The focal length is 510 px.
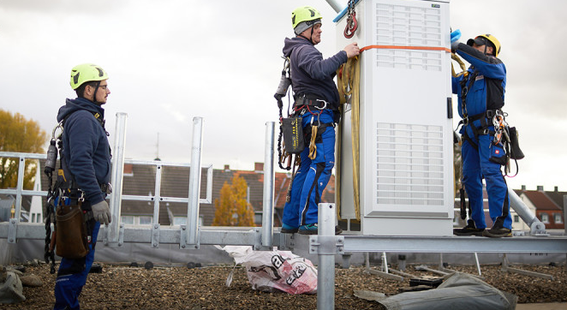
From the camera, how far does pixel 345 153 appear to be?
199 inches

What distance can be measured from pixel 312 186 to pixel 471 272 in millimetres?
6677

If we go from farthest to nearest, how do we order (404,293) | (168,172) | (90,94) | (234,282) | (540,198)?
(540,198), (168,172), (234,282), (404,293), (90,94)

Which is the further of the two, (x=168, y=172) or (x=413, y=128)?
(x=168, y=172)

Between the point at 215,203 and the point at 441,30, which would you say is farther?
the point at 215,203

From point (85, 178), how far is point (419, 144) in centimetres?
286

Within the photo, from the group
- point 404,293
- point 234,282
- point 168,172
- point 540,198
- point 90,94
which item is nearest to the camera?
point 90,94

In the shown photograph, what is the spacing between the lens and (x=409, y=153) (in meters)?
4.52

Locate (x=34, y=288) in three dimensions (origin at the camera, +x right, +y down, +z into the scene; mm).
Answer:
(-3322, 1778, 6737)

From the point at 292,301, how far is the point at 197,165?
6.62 ft

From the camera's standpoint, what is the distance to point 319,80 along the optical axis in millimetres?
4774

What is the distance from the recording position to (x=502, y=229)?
4.83 m

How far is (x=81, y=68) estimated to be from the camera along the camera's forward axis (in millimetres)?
4479

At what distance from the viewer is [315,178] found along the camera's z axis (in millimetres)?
4544

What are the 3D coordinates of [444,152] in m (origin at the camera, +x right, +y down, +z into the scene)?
(1.43, -0.03, 4.60)

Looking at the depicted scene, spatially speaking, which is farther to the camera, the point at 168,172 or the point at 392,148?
the point at 168,172

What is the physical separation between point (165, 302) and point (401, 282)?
4.00 metres

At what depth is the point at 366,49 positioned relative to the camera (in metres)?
4.58

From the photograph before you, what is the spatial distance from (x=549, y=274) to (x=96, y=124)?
8.95 metres

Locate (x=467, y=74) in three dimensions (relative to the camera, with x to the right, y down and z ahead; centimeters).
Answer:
(194, -85, 545)

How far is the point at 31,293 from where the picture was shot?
6419 millimetres

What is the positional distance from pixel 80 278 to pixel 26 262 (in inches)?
237

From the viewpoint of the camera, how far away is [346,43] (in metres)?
4.99
